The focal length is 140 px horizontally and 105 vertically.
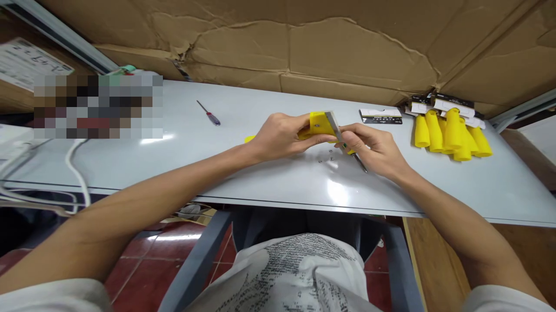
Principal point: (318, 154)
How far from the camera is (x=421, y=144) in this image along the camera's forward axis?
0.323 metres

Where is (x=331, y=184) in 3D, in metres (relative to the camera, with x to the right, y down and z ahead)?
(0.024, 0.075, 0.264)

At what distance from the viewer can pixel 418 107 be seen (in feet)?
1.205

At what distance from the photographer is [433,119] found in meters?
0.358

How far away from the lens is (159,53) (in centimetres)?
33.6

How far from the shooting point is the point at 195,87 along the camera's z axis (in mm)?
381

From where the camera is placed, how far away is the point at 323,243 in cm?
38.3

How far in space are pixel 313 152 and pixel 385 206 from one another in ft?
0.629

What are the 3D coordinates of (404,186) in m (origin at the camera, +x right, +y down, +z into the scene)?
(0.127, 0.062, 0.206)

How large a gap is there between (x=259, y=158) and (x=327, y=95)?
1.140ft

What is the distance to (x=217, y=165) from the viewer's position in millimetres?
190

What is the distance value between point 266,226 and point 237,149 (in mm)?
505

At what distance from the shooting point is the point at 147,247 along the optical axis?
2.581ft

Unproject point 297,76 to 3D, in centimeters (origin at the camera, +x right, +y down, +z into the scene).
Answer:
(-5.6, -27.5, 36.7)

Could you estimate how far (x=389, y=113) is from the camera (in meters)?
0.379

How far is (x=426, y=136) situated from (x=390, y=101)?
0.587ft

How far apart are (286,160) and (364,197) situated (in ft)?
0.578
